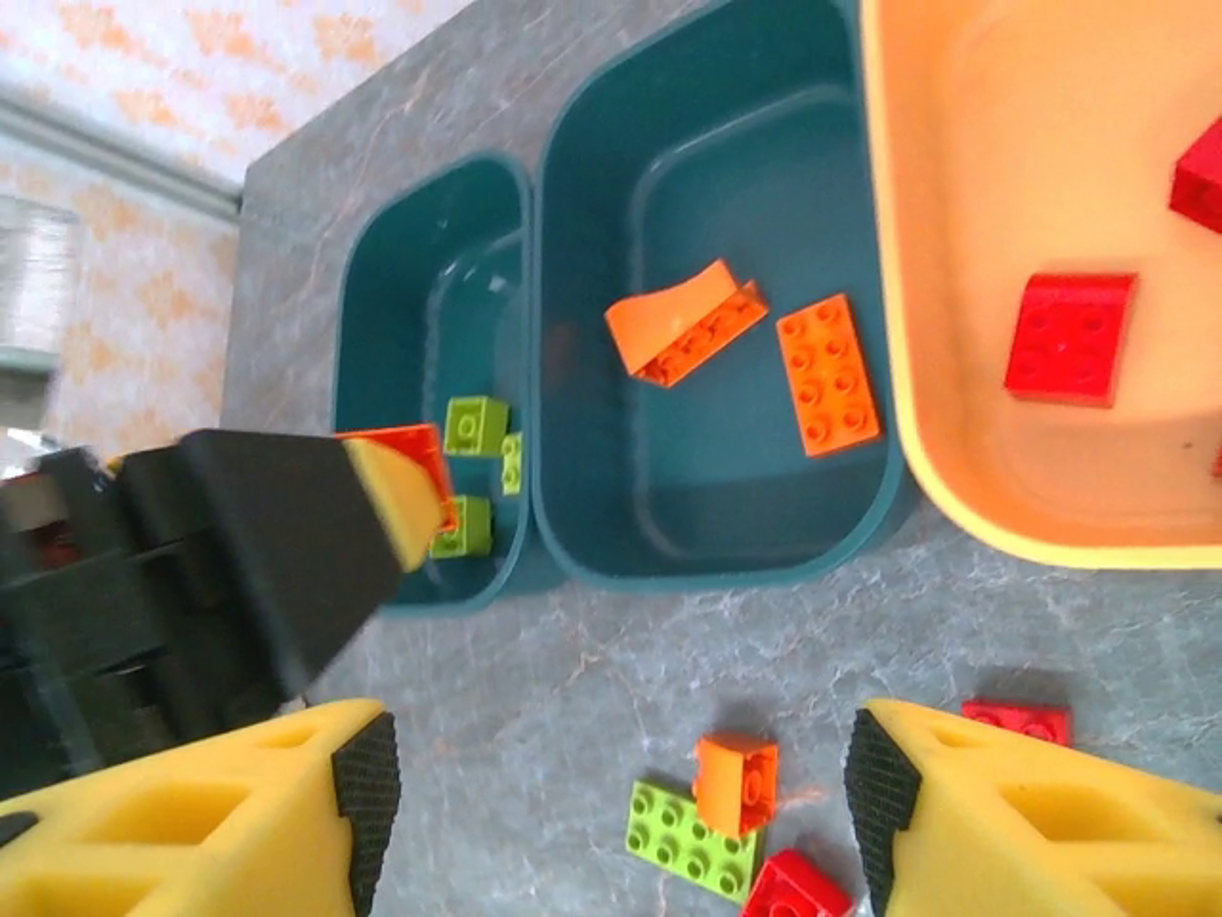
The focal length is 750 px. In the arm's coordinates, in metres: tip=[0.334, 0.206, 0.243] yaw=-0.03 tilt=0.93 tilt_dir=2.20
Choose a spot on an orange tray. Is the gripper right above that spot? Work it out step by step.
Orange tray: at (1033, 123)
Where the gripper would land: (1021, 662)
Gap right in the picture ≈ 0.029 m
Gap up in the picture ≈ 0.200 m
Picture right, in the arm's axes = (cos(yaw), sin(yaw)) = (cos(-0.03), sin(-0.03)) = (1.000, -0.030)
Picture up, in the arm's axes = (-sin(yaw), cos(yaw)) = (0.030, 1.000)
Move = gap right * picture right + gap up * picture up = 0.029 * (1.000, -0.030) + 0.200 * (0.030, 1.000) = (0.035, 0.199) m
New position = tip + move = (0.334, 0.206) + (0.035, 0.199) = (0.369, 0.405) m
Distance to move = sqrt(0.035^2 + 0.199^2) = 0.202 m
Lined up (within 0.02 m)? 0.202 >= 0.02, so no
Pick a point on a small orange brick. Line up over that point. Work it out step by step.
Small orange brick: at (821, 348)
Where the gripper would land: (1021, 662)
Gap right in the picture ≈ -0.060 m
Gap up in the picture ≈ 0.127 m
Picture right, in the arm's axes = (cos(yaw), sin(yaw)) = (cos(-0.03), sin(-0.03)) = (1.000, -0.030)
Picture up, in the arm's axes = (-sin(yaw), cos(yaw)) = (0.030, 1.000)
Move = gap right * picture right + gap up * picture up = -0.060 * (1.000, -0.030) + 0.127 * (0.030, 1.000) = (-0.056, 0.129) m
New position = tip + move = (0.334, 0.206) + (-0.056, 0.129) = (0.278, 0.335) m
Distance to move = sqrt((-0.056)^2 + 0.129^2) = 0.141 m
Lined up before moving (within 0.02 m)? 0.141 >= 0.02, so no
